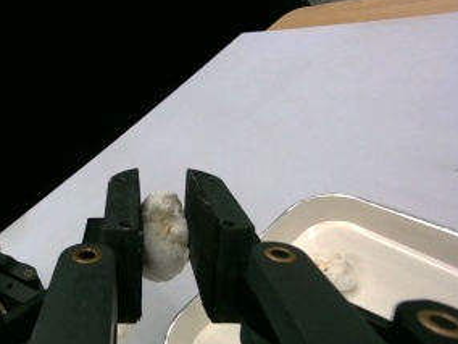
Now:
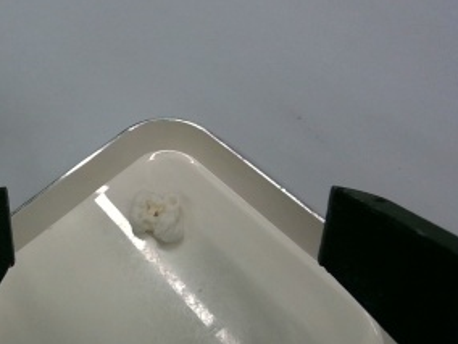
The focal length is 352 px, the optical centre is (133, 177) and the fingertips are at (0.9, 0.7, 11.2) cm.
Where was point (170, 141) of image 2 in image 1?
[326, 214]
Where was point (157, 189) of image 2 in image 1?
[322, 250]
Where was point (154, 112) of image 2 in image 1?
[306, 194]
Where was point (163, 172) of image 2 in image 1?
[326, 238]
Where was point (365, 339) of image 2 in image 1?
out of view
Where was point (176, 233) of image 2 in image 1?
[347, 282]
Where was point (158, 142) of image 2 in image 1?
[316, 217]
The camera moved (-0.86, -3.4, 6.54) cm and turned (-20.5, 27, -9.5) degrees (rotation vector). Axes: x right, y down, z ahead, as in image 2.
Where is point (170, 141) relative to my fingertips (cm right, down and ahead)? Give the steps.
Match in image 1: (326, 214)
Lens distortion: small
Without the rotation = (326, 214) rotated by (20.5, -27, 9.5) degrees = (147, 103)
Shift in y = 103 - 141 = -38 px
Pixels from centre = 103 - 177 = -74 px
Depth = (focal length · move down - pixels from centre · move ahead) / shift = (352 · (-3.4) - (-74) · 6.54) / (-38) = (-1196.8 - (-483.96)) / (-38) = -712.84 / (-38) = 18.8 cm
Right of the camera = (x - centre x) · depth / focal length = (170 - 133) · 18.8 / 352 = 2.0 cm
Down from the camera = (y - centre y) · depth / focal length = (141 - 177) · 18.8 / 352 = -1.9 cm
From the fingertips = (right, down, depth) - fingertips = (2.0, -1.9, 18.8) - (0.9, 0.7, 11.2) = (1.1, -2.6, 7.6) cm
Would the fingertips close on that exact spot? no
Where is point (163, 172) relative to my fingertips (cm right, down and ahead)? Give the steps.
Match in image 1: (326, 238)
Lens distortion: small
Without the rotation = (326, 238) rotated by (20.5, -27, 9.5) degrees = (141, 124)
Shift in y = 124 - 172 = -48 px
Pixels from centre = 124 - 177 = -53 px
Depth = (focal length · move down - pixels from centre · move ahead) / shift = (352 · (-3.4) - (-53) · 6.54) / (-48) = (-1196.8 - (-346.62)) / (-48) = -850.18 / (-48) = 17.7 cm
Right of the camera = (x - centre x) · depth / focal length = (163 - 133) · 17.7 / 352 = 1.5 cm
Down from the camera = (y - centre y) · depth / focal length = (172 - 177) · 17.7 / 352 = -0.3 cm
From the fingertips = (right, down, depth) - fingertips = (1.5, -0.3, 17.7) - (0.9, 0.7, 11.2) = (0.6, -1.0, 6.5) cm
Would the fingertips close on that exact spot? no
